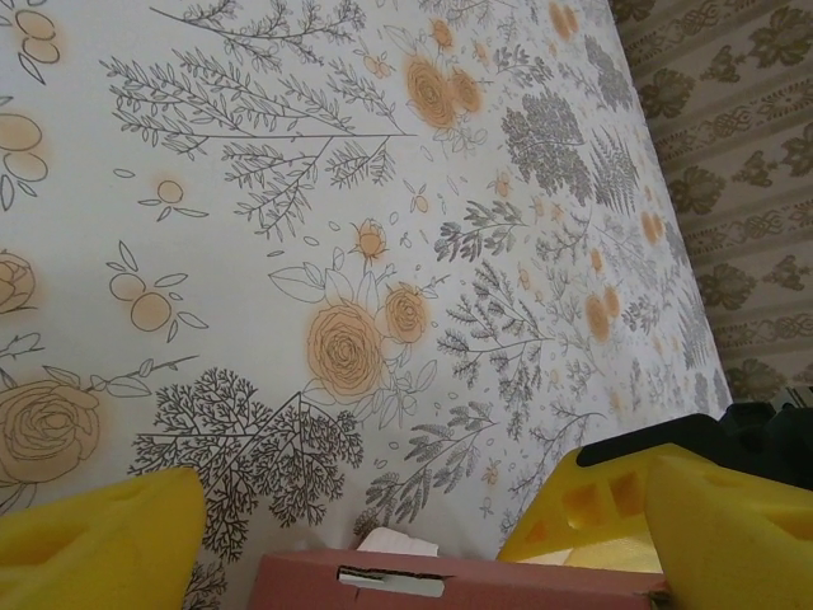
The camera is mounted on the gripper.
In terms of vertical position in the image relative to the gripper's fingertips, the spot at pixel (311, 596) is further down.
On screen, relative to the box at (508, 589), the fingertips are higher.
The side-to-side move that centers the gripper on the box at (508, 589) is 17 mm to the right.
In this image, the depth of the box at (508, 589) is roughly 94 mm.
